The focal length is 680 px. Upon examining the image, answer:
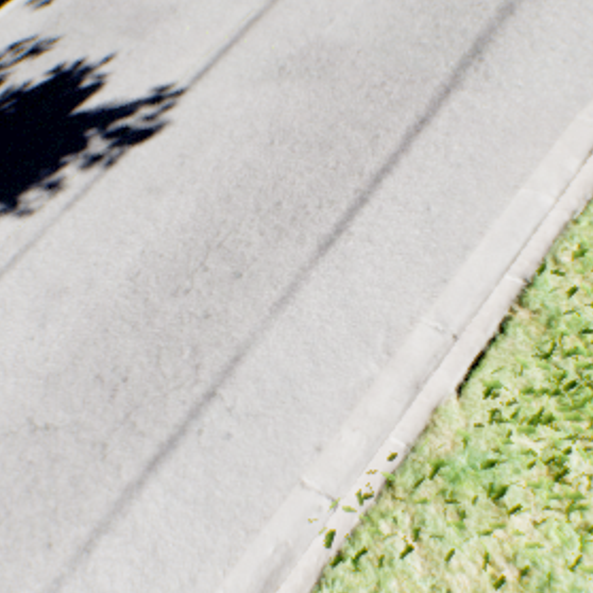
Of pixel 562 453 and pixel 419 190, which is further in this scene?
pixel 419 190

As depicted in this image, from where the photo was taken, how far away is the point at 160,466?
4.52 meters

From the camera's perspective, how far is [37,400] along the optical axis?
5.21 meters

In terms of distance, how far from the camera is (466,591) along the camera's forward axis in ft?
10.9

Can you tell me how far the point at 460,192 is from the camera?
5.18m

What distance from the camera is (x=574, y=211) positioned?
4.58 metres

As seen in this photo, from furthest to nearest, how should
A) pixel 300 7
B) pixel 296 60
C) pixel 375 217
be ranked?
pixel 300 7 → pixel 296 60 → pixel 375 217

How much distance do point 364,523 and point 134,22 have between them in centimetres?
703

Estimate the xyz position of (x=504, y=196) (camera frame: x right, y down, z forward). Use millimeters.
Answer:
(1560, -733, 5015)

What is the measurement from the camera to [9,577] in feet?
14.3

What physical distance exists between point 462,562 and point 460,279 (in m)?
1.97

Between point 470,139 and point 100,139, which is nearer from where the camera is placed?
point 470,139

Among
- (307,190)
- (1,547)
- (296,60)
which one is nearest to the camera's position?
(1,547)

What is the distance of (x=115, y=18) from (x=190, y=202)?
397cm

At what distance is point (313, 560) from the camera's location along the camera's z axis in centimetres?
369

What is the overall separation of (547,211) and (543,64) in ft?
5.44

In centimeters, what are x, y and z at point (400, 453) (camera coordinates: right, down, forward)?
(62, 93, 391)

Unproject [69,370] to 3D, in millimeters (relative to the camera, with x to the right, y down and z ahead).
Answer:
(-1729, 583, 5301)

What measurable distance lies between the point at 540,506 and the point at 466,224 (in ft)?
7.27

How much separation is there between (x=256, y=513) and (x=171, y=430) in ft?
3.03

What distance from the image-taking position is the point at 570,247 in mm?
4410

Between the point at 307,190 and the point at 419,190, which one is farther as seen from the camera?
the point at 307,190

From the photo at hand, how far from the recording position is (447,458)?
150 inches
